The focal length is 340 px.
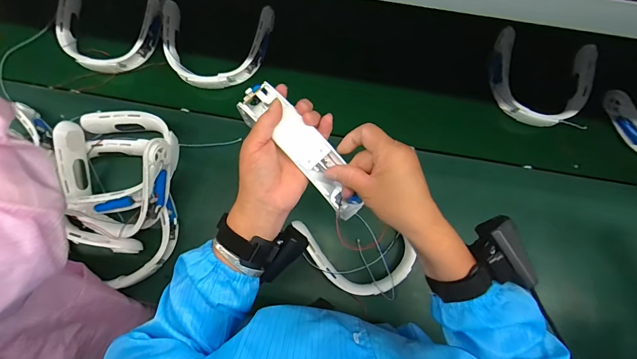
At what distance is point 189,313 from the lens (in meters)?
0.372

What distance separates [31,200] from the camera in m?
0.415

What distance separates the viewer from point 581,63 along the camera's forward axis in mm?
754

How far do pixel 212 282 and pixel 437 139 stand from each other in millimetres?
641

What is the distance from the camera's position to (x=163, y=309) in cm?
38.0

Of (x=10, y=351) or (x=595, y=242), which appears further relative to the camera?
(x=595, y=242)

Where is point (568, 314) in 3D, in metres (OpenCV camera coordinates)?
(0.613, 0.332, 0.844)

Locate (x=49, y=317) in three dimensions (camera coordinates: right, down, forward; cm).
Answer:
(-41.4, 21.3, 53.0)

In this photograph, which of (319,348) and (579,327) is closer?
(319,348)

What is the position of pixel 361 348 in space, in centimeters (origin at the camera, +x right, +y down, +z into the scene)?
(4.0, 15.9, 32.4)

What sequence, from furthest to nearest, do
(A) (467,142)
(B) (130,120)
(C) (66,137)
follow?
(A) (467,142)
(B) (130,120)
(C) (66,137)

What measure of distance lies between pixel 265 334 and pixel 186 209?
0.457 m

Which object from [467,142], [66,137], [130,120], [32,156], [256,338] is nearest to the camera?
[256,338]

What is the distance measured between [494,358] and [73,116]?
899mm

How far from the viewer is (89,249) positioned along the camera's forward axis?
2.372 feet

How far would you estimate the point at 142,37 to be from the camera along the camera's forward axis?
0.760 metres

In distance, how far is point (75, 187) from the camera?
664 millimetres

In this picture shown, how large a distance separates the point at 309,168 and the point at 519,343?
0.272 meters

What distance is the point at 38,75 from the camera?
0.764m

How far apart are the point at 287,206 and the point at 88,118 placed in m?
0.569

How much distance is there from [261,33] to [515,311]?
2.274ft

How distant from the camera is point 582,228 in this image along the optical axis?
840mm

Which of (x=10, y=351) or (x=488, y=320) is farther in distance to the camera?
(x=10, y=351)
